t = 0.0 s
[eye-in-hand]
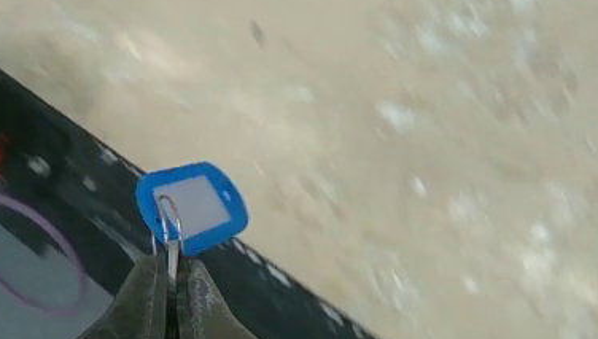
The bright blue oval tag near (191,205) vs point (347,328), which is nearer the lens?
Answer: the bright blue oval tag near (191,205)
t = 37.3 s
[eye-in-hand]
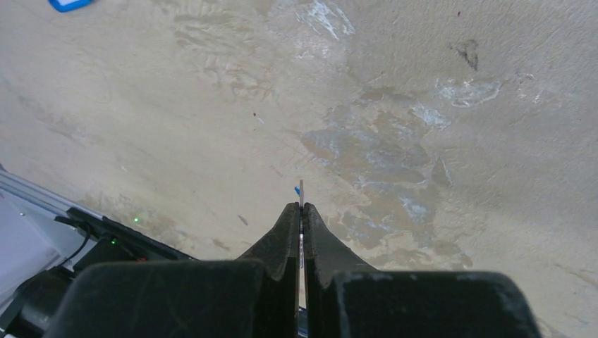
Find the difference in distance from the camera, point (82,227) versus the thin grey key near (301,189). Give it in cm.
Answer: 22.6 centimeters
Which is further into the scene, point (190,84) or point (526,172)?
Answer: point (190,84)
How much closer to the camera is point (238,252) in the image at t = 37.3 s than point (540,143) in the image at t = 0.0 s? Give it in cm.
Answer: 8.1 centimeters
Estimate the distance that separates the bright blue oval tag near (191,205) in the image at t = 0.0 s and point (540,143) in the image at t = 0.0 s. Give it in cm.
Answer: 32.9 centimeters
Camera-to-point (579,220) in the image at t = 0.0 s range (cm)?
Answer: 43.7 centimeters
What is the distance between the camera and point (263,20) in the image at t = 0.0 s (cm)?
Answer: 48.5 centimeters
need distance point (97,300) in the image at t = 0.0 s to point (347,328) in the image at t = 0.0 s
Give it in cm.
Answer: 22.0 centimeters
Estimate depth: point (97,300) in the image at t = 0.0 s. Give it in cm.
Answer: 57.7 centimeters
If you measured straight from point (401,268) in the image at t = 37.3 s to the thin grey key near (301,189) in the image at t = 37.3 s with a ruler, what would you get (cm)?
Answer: 11.1 centimeters
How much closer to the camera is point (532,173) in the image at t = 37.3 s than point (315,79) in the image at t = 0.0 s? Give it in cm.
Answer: 31.7 centimeters
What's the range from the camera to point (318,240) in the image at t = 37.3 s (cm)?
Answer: 9.7 centimeters
